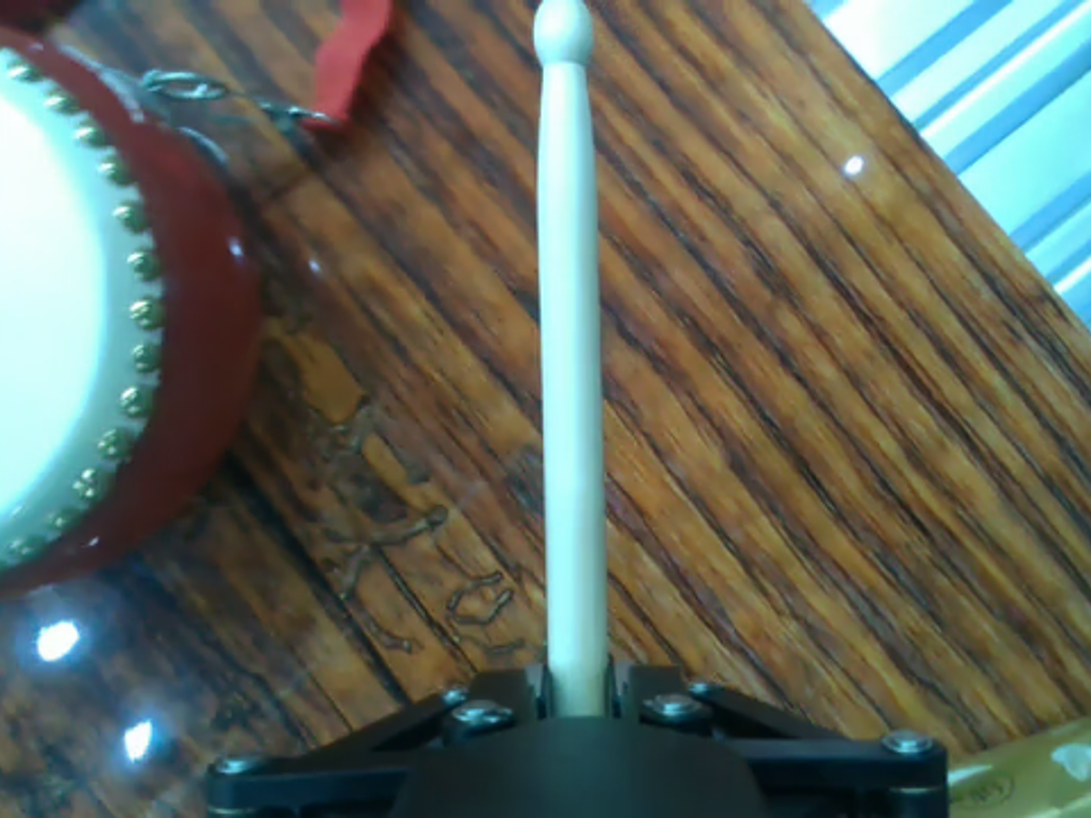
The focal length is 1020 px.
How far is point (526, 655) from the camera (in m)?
0.403
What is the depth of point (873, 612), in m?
0.406
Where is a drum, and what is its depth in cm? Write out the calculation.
Position in the image: (60, 296)
Edge pixels: (60, 51), (60, 578)
Size in pixels = 578 - 51 = 527 px
Real size ~ 15.7 cm
Depth = focal length * real size / size in pixels = 1020 * 15.7 / 527 = 30.4 cm
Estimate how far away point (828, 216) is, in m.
0.399
